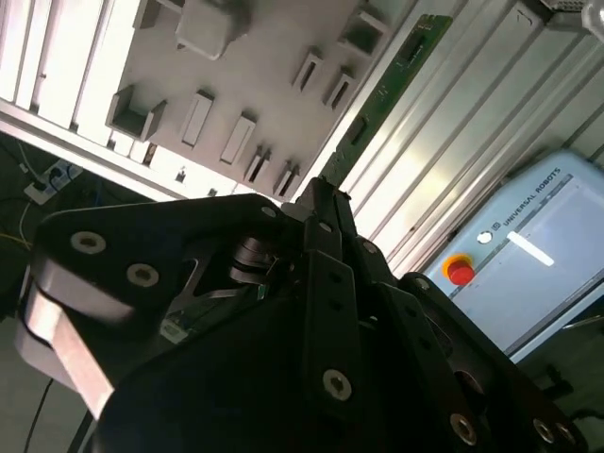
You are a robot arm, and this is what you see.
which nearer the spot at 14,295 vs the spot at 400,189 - the spot at 400,189
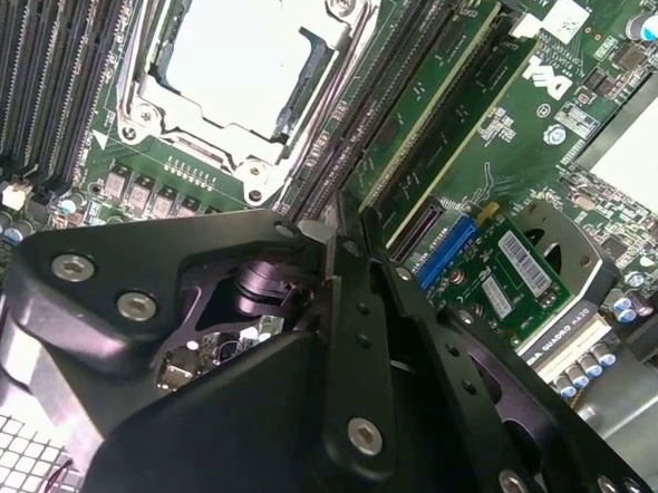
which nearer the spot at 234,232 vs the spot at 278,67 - the spot at 234,232
